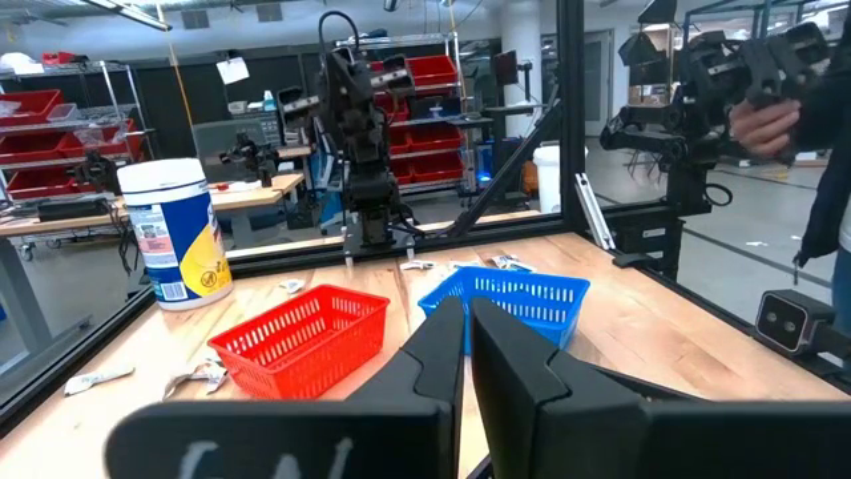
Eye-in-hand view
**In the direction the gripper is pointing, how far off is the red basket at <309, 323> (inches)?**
13

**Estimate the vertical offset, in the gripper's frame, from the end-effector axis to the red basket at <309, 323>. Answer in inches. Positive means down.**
8

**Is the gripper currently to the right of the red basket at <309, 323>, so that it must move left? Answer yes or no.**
yes

